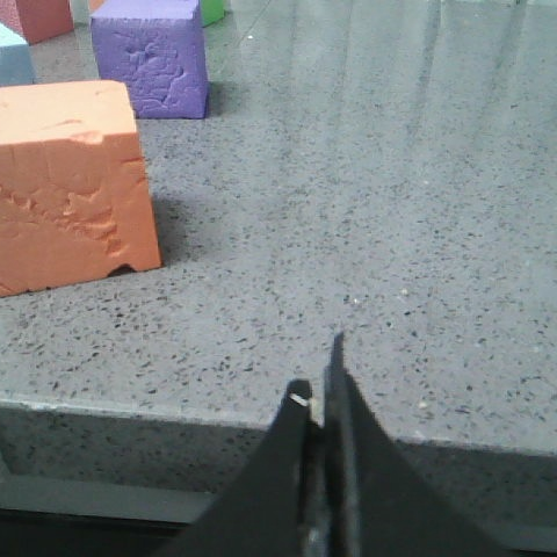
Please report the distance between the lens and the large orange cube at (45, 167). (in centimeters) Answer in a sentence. In this image, the depth of the large orange cube at (45, 167) is roughly 19.5 cm.
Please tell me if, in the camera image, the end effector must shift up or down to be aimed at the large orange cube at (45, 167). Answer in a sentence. To face the large orange cube at (45, 167) head-on, the arm should shift in its camera frame up.
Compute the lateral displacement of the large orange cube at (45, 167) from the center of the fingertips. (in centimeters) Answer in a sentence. Centering the tool tip on the large orange cube at (45, 167) calls for a sideways translation of 9.4 cm to the left.
